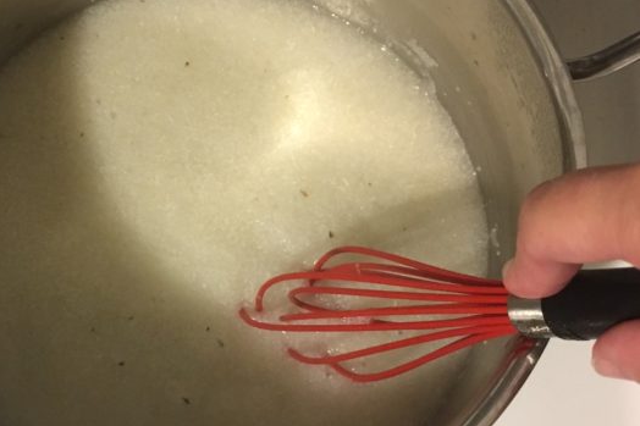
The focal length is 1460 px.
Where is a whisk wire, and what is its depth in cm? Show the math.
Position in the image: (408, 314)
Edges: (242, 309), (508, 316)
Size in the image = √((508 − 242)² + (316 − 309)²) = 266 px
Physical size ≈ 9.3 cm
Distance = focal length × physical size ÷ size in the image = 1460 × 9.3 ÷ 266 = 51.0 cm
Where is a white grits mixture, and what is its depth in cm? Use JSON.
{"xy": [176, 248], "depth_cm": 54.6}
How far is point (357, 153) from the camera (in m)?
0.555
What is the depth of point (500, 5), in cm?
47.1
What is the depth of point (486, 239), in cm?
54.3
